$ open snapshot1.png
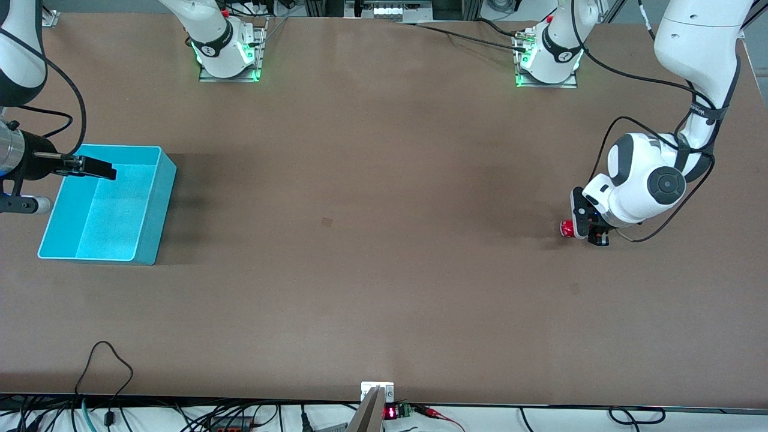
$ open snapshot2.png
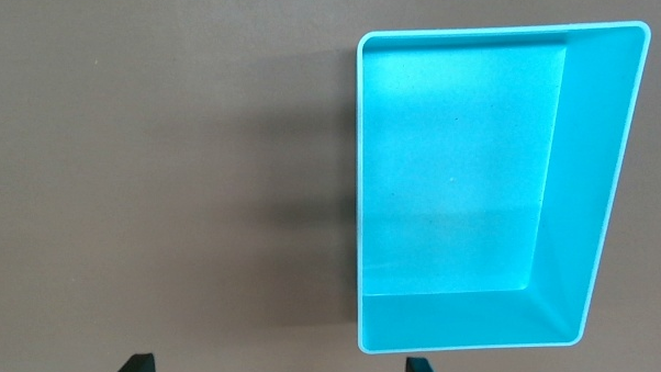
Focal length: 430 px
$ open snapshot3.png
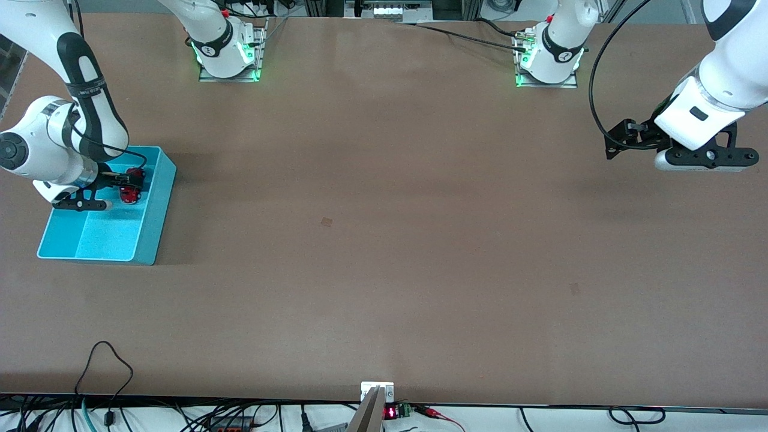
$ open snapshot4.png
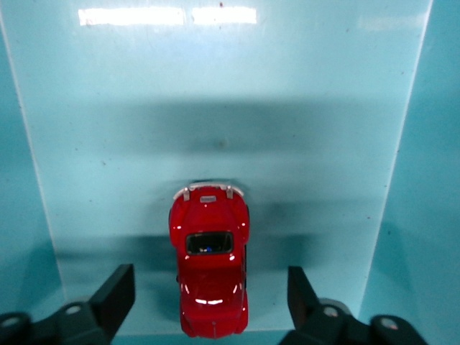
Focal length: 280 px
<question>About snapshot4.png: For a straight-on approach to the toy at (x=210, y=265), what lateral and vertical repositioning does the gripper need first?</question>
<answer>Left 0.000 meters, then up 0.015 meters</answer>
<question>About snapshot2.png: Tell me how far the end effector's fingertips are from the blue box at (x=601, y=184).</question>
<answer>Around 0.383 meters</answer>
